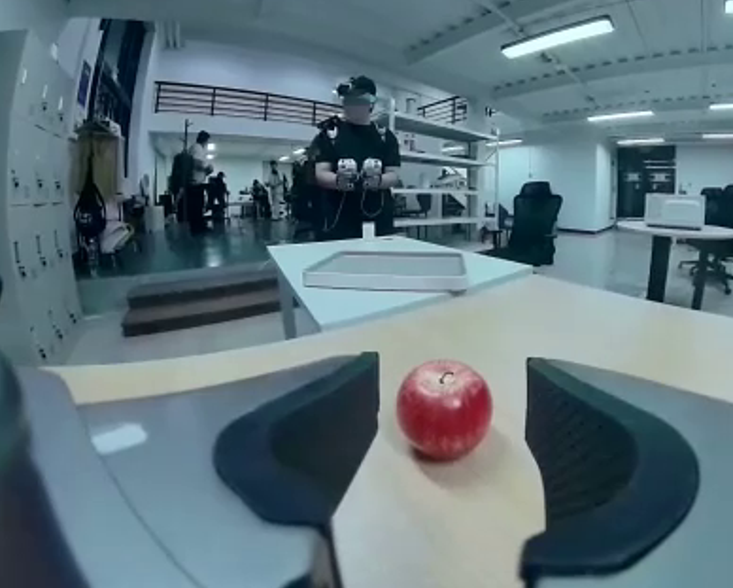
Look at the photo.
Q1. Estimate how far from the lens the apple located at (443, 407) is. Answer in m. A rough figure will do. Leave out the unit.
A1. 0.21

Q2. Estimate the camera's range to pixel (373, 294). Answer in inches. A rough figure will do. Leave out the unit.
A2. 24

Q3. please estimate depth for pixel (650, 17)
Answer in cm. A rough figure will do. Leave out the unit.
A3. 95

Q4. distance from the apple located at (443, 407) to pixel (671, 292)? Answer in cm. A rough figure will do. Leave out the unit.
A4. 332

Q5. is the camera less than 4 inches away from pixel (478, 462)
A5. No

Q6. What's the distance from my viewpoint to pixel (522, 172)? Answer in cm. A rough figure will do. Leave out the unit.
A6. 479

